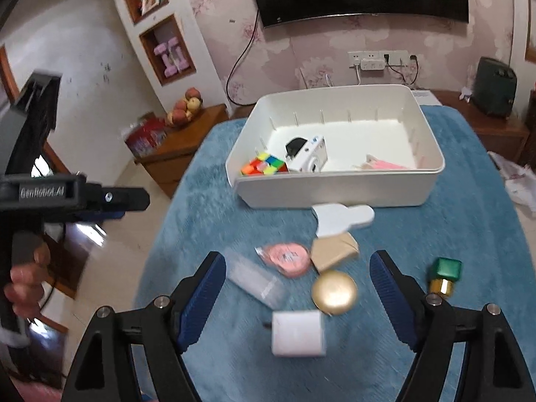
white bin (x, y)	<339, 191>
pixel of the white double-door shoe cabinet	White double-door shoe cabinet not found.
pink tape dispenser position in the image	<286, 257>
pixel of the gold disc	<334, 290>
